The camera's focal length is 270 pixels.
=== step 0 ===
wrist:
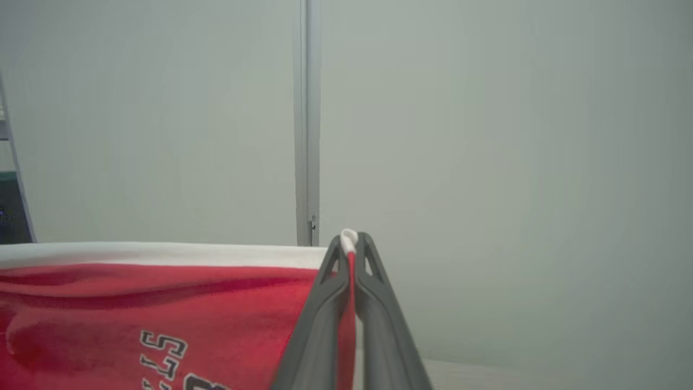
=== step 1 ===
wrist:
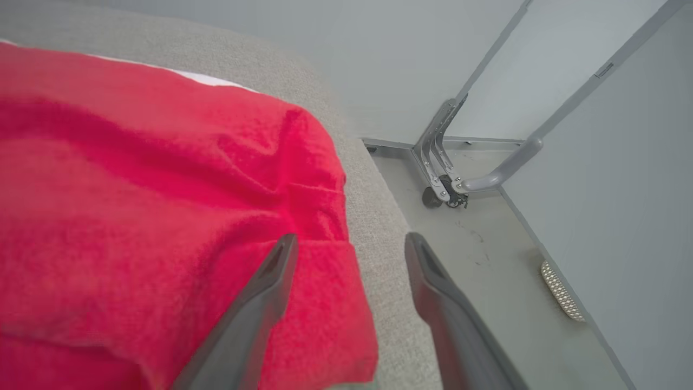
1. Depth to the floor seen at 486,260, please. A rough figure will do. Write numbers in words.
Seven hundred thirty millimetres.
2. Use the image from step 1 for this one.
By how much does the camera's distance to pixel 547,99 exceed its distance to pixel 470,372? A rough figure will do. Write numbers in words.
Seven hundred eighty-two millimetres.
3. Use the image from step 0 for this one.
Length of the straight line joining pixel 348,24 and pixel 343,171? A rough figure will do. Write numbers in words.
Two hundred ninety-six millimetres.
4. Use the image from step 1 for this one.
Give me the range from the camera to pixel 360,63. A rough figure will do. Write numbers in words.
Five hundred seventy millimetres.
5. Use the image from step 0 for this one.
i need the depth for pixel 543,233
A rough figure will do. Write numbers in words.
Five hundred thirty-six millimetres.
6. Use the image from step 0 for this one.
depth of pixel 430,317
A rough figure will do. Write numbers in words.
Six hundred twenty-seven millimetres.
